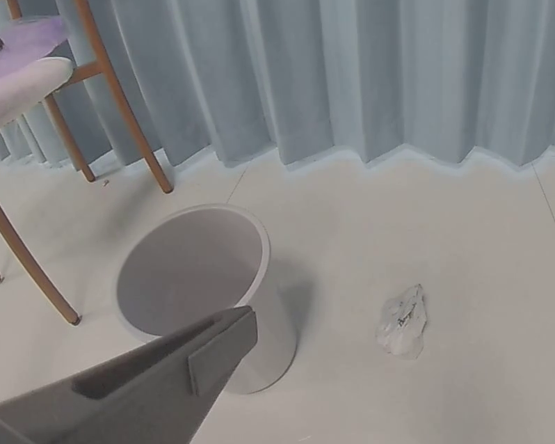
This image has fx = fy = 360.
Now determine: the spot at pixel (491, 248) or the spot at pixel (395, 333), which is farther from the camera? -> the spot at pixel (491, 248)
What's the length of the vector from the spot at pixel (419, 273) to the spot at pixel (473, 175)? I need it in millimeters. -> 330 mm
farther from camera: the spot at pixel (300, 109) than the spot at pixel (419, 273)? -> yes
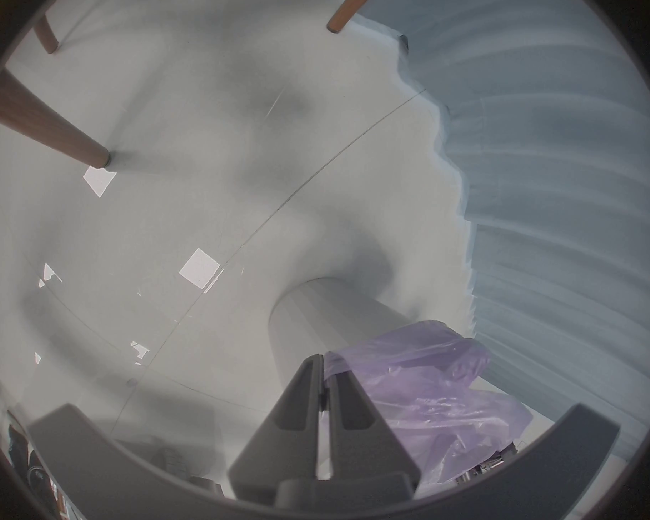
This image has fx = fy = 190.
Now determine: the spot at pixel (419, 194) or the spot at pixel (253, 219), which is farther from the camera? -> the spot at pixel (419, 194)
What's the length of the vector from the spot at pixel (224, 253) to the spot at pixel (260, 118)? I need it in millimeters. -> 197 mm
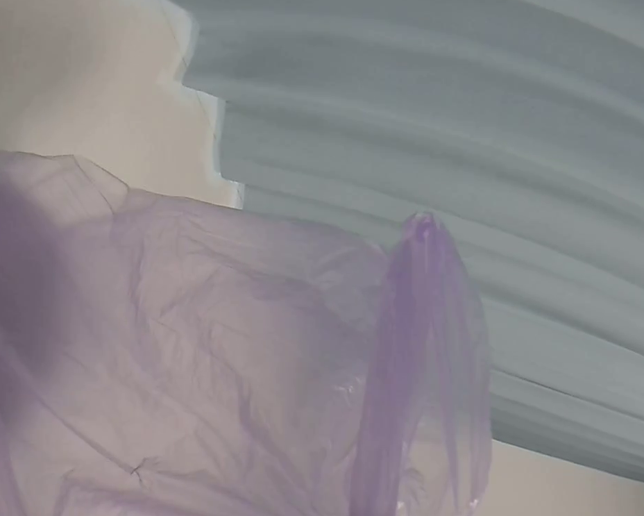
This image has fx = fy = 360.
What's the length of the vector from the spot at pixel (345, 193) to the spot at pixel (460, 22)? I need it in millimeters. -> 369 mm
